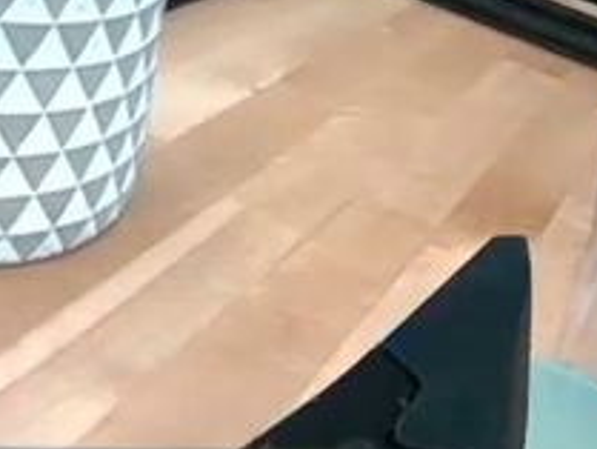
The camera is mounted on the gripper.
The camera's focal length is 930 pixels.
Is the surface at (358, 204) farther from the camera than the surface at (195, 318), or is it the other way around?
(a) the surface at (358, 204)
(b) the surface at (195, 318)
a
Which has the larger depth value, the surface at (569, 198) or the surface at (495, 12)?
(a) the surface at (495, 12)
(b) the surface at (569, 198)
a
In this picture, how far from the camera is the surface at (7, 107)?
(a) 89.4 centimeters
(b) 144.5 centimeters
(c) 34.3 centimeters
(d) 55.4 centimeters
c
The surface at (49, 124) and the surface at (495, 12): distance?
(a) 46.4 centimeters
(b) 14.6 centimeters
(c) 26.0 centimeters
a
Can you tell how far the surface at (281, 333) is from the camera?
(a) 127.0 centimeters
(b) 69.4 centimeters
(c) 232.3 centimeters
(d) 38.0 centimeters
d
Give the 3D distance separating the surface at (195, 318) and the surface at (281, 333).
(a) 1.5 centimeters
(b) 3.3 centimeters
b
